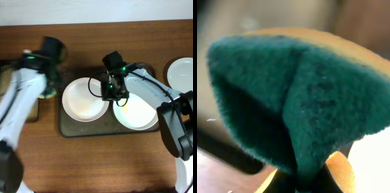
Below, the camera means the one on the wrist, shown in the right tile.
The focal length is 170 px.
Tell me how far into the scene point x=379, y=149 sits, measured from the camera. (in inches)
8.9 inches from the camera.

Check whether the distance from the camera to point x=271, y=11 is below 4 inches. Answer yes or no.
No.

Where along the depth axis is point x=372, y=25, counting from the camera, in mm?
I'd say 221 millimeters.

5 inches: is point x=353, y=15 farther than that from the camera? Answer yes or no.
Yes.

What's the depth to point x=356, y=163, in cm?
Roughly 23.2 centimeters from the viewpoint.

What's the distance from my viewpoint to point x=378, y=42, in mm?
221 millimeters, roughly.

